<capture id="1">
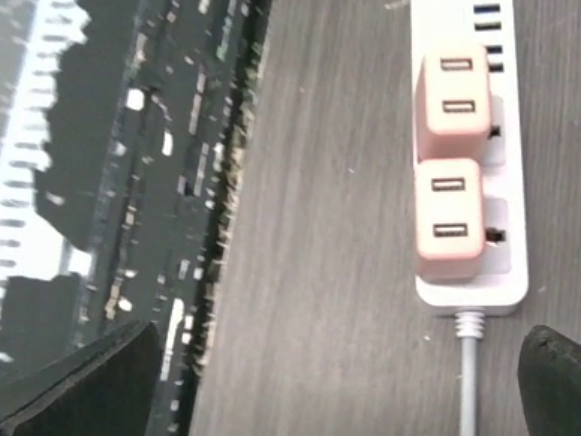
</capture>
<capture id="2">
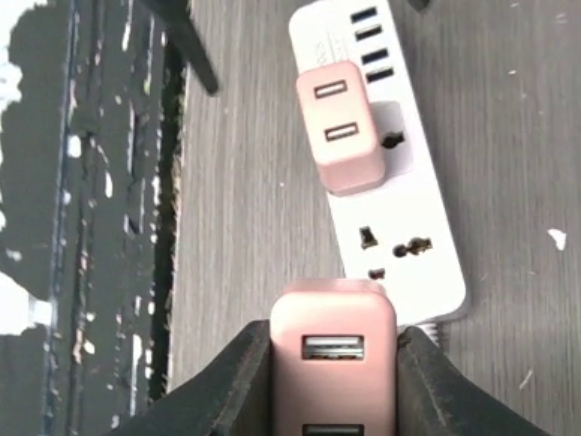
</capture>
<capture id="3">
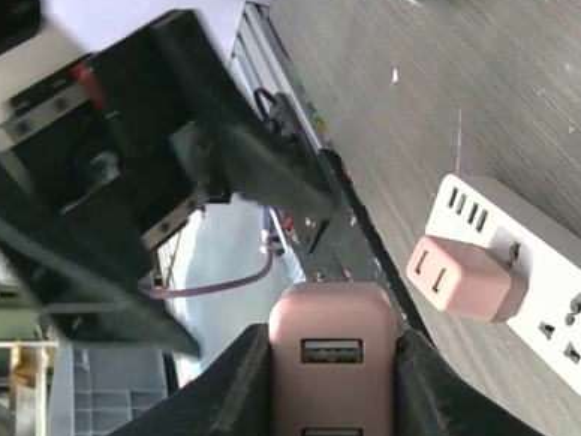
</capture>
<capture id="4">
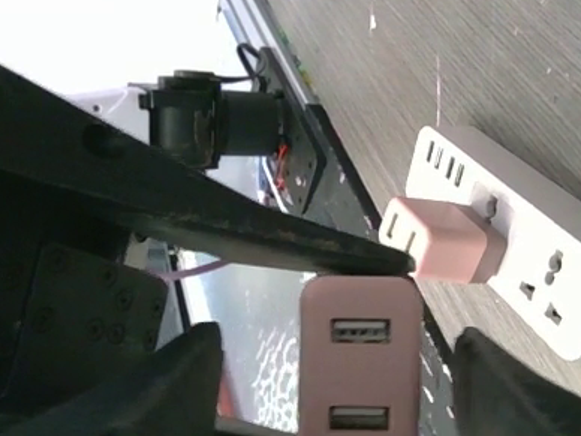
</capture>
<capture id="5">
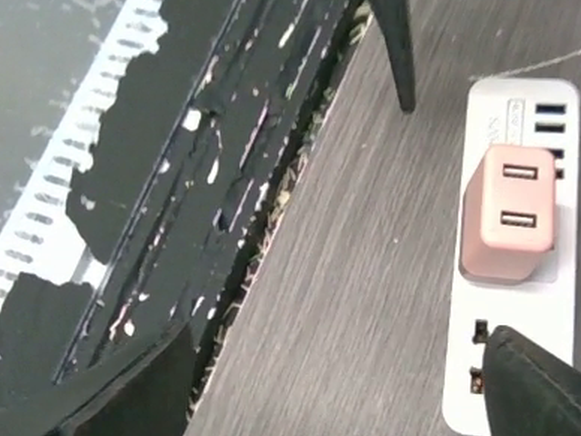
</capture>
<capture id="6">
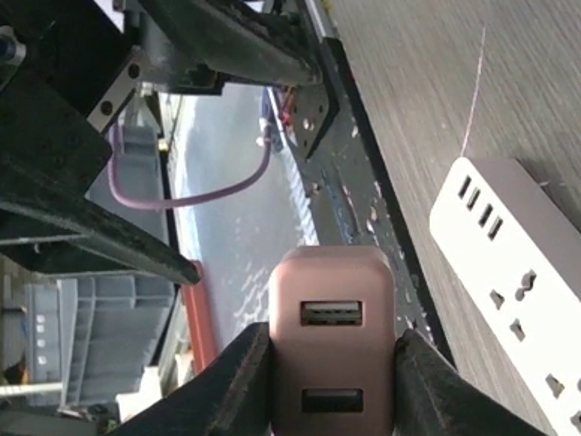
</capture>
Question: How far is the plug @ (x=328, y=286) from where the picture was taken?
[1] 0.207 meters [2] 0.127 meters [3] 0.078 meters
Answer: [2] 0.127 meters

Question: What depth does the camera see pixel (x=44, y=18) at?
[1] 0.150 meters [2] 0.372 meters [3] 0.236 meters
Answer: [3] 0.236 meters

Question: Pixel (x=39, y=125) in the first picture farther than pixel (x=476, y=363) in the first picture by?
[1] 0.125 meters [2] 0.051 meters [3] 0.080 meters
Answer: [3] 0.080 meters

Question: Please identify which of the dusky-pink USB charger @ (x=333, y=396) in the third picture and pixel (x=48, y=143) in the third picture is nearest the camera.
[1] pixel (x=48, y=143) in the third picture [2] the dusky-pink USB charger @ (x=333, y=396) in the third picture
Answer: [2] the dusky-pink USB charger @ (x=333, y=396) in the third picture

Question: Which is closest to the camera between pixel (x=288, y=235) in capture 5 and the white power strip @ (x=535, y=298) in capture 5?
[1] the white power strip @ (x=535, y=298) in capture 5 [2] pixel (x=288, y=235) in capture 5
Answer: [1] the white power strip @ (x=535, y=298) in capture 5

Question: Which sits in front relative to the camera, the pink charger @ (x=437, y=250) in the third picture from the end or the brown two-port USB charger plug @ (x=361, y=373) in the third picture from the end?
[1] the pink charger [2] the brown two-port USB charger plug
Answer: [2] the brown two-port USB charger plug

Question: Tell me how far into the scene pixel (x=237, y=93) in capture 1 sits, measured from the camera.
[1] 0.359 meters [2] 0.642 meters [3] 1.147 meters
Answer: [1] 0.359 meters

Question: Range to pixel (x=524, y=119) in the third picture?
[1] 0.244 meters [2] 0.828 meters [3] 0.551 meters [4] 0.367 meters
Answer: [4] 0.367 meters

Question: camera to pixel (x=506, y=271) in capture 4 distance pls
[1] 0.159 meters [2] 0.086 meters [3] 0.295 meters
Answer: [3] 0.295 meters

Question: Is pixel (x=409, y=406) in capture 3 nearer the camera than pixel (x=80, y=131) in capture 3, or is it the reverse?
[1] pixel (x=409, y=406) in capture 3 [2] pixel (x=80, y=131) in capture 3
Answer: [1] pixel (x=409, y=406) in capture 3

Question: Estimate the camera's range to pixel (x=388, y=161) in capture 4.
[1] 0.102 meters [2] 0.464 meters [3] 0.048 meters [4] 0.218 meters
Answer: [2] 0.464 meters

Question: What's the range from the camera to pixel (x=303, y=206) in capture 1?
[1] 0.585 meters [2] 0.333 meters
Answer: [2] 0.333 meters

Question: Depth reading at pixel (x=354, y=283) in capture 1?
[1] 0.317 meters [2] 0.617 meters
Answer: [1] 0.317 meters

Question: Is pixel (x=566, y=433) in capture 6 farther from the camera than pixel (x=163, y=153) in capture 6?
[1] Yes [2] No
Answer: [2] No

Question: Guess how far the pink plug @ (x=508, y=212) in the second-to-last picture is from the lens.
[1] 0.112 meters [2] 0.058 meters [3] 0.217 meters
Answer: [3] 0.217 meters

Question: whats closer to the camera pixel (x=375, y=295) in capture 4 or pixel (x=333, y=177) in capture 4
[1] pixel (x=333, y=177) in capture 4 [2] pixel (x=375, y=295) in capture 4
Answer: [2] pixel (x=375, y=295) in capture 4

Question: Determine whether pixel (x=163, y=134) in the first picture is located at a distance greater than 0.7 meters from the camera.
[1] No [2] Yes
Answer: [1] No

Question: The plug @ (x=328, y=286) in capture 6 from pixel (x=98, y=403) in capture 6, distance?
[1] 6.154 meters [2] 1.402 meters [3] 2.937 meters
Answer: [2] 1.402 meters

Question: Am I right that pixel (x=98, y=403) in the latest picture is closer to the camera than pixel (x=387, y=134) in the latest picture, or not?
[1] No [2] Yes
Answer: [1] No

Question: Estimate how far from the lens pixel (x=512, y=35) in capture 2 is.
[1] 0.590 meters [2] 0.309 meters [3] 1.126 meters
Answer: [2] 0.309 meters

